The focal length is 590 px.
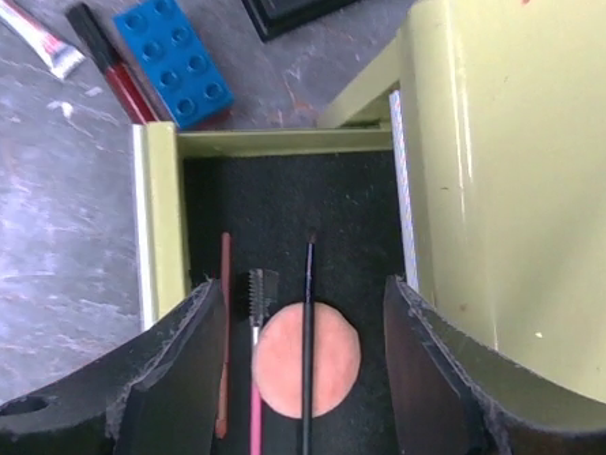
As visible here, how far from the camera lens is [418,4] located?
0.174m

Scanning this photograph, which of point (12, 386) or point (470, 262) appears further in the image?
point (12, 386)

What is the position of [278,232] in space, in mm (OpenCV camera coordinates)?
(-13, 3, 316)

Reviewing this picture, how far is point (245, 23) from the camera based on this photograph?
0.338 metres

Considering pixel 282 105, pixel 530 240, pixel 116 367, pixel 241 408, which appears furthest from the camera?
pixel 282 105

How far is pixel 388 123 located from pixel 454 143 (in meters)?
0.116

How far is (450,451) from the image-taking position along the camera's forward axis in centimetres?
7.7

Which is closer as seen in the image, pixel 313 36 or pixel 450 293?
pixel 450 293

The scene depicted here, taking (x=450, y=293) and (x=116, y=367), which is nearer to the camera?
(x=116, y=367)

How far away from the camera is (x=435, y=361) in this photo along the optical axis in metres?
0.090

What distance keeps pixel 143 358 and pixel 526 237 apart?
11.8 centimetres

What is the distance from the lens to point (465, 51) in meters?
0.168

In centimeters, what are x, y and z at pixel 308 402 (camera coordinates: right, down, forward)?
(0.3, 9.0, 30.1)

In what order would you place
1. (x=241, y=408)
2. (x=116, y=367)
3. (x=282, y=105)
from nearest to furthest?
1. (x=116, y=367)
2. (x=241, y=408)
3. (x=282, y=105)

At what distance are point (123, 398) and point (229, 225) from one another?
23.8 cm

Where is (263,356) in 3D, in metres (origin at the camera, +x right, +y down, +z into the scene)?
(-0.020, 0.065, 0.298)

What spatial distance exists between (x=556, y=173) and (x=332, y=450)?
21.0 centimetres

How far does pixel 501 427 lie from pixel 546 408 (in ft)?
0.044

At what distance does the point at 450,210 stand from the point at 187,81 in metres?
0.172

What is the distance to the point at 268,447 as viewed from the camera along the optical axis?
1.025ft

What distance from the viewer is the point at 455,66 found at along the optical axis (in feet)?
0.552

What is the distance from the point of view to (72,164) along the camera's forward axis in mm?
320

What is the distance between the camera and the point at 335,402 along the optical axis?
308 mm
